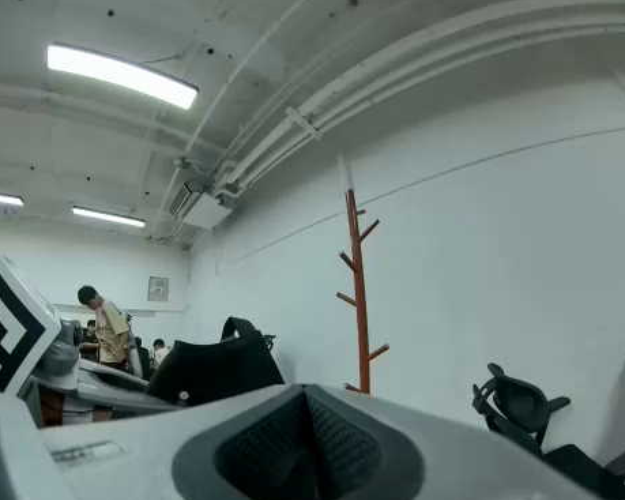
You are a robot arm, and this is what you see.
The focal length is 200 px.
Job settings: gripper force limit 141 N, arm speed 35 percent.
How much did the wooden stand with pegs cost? The photo can't show what the stand cost, so I can't tell.
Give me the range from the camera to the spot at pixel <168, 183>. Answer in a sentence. The depth at the spot at pixel <168, 183> is 3.02 m.
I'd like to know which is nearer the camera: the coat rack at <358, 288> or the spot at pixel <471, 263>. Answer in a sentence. Comparing the coat rack at <358, 288> and the spot at pixel <471, 263>, the smaller distance from the camera belongs to the coat rack at <358, 288>.
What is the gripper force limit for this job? 141 N
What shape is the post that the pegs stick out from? Long, thin and straight
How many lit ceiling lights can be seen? Three
